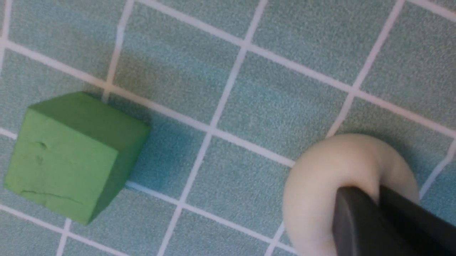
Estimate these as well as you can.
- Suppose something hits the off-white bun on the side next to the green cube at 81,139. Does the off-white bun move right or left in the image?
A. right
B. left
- A
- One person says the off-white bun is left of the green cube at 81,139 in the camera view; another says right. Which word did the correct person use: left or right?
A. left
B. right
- B
